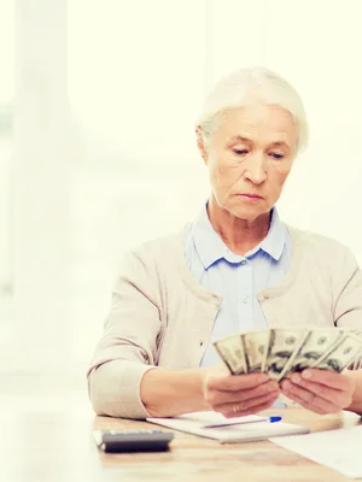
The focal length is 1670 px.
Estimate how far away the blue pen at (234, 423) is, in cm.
228.7
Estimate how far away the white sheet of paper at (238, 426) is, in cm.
225.6
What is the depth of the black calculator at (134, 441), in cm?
213.5
